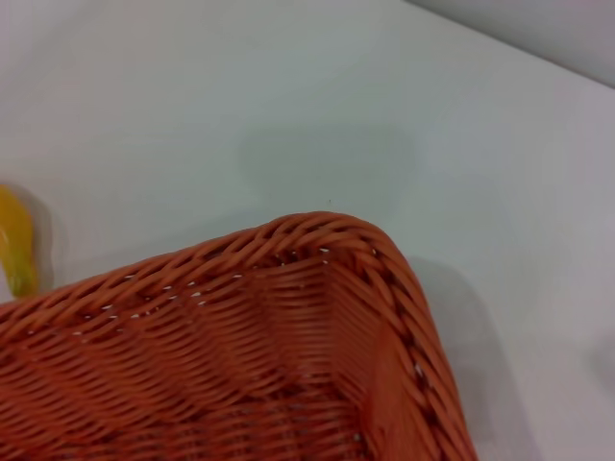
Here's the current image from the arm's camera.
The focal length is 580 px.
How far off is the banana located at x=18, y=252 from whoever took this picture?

32.3 cm

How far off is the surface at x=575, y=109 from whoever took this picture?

34.1 cm

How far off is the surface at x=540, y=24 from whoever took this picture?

33.3 cm

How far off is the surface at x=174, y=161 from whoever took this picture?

34.7 cm

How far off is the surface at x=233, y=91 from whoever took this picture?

36.4 cm

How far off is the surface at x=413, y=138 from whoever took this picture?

34.1 cm

